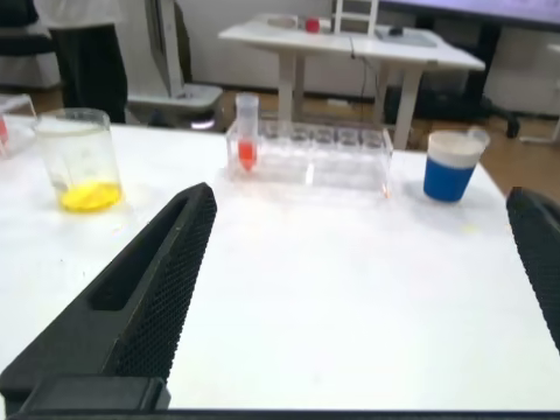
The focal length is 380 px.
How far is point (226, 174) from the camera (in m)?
0.591
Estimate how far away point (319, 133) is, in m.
0.604
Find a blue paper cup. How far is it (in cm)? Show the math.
Location: (456, 149)
Endpoints: (452, 202), (460, 131)
Span in the image = sqrt((460 - 452)^2 + (202 - 131)^2) = 71 px
Real span: about 10.7 cm
Distance = focal length * real span / span in the image = 380 * 10.7 / 71 = 57.3 cm
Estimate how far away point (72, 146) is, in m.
0.425
